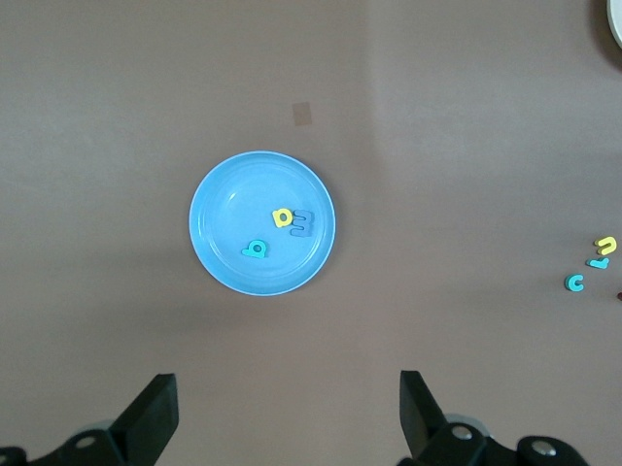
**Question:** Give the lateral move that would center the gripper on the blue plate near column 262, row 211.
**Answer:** My estimate is 6.2 cm to the left.

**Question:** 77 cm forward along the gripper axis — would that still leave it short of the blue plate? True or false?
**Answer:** false

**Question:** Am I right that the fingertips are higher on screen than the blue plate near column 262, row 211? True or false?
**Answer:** False.

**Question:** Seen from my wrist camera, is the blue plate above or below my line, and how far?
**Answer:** Looks like 6.7 cm up.

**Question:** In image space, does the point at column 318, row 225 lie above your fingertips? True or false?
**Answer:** True.

